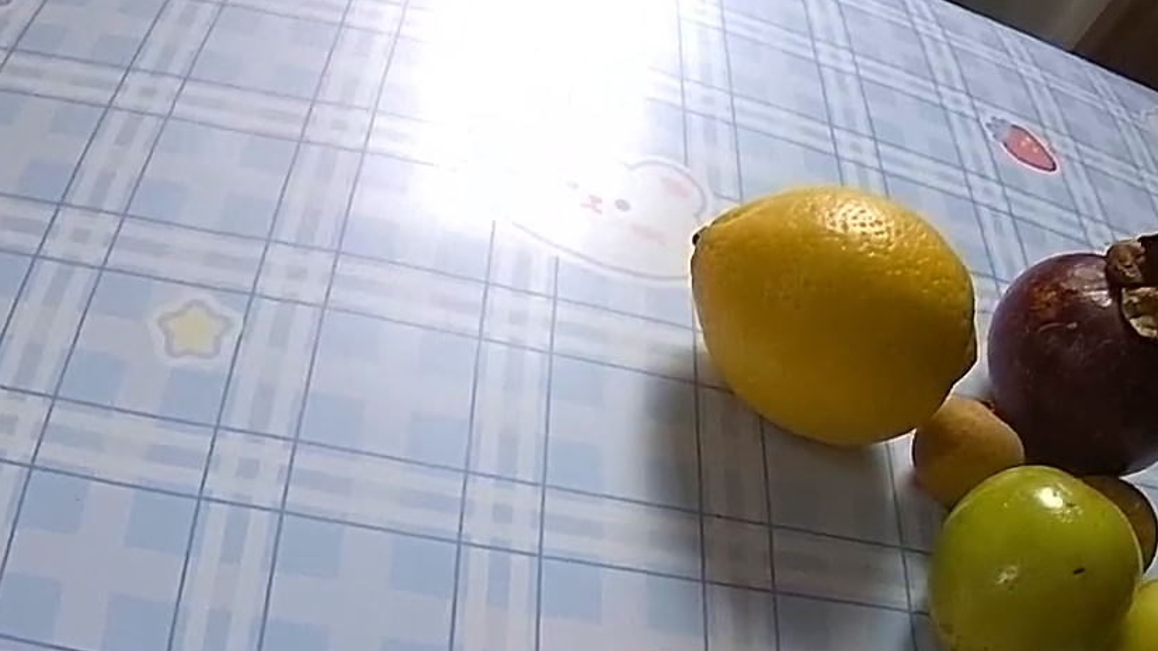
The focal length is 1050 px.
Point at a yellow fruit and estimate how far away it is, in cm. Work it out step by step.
Position in the image: (835, 306)
Edge pixels: (711, 356), (966, 271)
Apparent span = √((966 − 711)² + (356 − 271)²) = 269 px
Real span ≈ 5.7 cm
Depth = focal length × real span / apparent span = 1050 × 5.7 / 269 = 22.2 cm
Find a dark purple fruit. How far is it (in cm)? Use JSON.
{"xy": [1094, 338], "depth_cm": 23.6}
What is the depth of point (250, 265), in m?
0.211
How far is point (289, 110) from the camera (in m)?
0.238
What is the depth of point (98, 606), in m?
0.164
